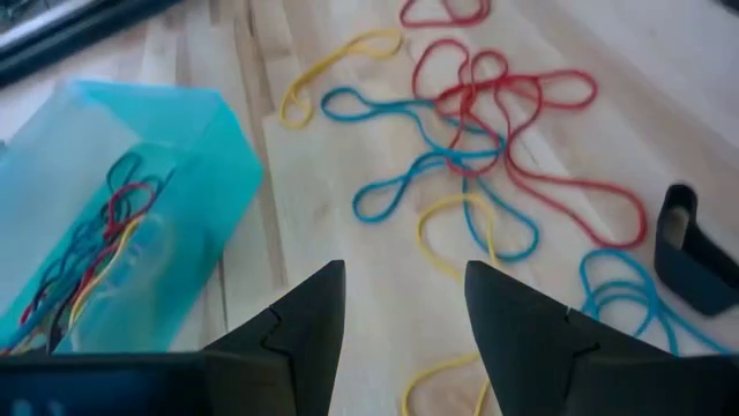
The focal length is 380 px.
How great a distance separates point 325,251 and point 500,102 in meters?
0.151

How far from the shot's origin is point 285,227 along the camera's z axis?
0.250 m

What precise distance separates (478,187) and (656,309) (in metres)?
0.103

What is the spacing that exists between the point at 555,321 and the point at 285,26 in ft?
1.265

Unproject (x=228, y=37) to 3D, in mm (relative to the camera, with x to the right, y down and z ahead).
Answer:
(-153, -184, 392)

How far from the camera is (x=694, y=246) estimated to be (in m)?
0.159

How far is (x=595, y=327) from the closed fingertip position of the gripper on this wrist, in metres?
0.052

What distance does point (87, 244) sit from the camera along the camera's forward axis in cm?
29.3

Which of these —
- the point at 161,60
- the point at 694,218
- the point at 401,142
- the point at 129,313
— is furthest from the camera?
the point at 161,60

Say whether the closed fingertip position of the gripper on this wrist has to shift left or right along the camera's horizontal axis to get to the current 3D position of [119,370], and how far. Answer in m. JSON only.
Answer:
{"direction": "left", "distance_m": 0.034}

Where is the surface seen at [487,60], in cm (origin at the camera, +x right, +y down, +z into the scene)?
(8.3, -10.9, 27.0)

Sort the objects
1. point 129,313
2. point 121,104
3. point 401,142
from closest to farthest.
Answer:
point 129,313 → point 401,142 → point 121,104

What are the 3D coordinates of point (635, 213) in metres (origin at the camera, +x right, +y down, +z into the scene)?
(0.135, 0.001, 0.190)

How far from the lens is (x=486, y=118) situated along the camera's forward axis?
0.245 meters

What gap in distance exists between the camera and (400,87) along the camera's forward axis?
0.282 meters

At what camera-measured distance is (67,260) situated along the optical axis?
291 mm

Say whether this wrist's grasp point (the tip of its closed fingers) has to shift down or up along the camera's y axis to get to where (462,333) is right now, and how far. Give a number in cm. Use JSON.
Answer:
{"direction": "down", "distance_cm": 4.2}

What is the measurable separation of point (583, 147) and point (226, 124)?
215 mm

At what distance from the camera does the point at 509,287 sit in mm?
86

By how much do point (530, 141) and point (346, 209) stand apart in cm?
12.1

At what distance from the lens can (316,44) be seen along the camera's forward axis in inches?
13.40

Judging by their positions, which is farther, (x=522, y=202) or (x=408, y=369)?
(x=522, y=202)

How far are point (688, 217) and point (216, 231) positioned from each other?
0.258m

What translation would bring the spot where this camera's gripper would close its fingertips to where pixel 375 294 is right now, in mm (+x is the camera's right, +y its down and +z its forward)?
(-8, 27, 99)

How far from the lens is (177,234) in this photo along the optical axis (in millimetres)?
215

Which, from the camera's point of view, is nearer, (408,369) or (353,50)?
(408,369)

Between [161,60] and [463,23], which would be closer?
[463,23]
